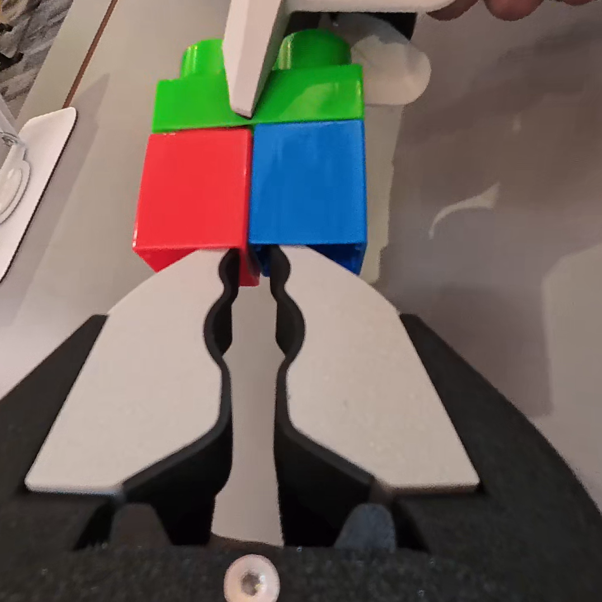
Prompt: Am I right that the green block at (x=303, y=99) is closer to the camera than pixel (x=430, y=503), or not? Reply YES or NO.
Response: NO

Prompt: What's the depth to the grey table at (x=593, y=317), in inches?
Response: Close to 6.3 inches.

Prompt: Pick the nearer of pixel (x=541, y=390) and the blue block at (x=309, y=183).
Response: Pretty sure it's the blue block at (x=309, y=183).

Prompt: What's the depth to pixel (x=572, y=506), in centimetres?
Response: 6.6 centimetres from the camera.

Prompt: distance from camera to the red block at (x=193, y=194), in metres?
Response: Close to 0.119 metres.

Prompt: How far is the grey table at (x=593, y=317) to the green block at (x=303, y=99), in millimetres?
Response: I'd say 119 millimetres.

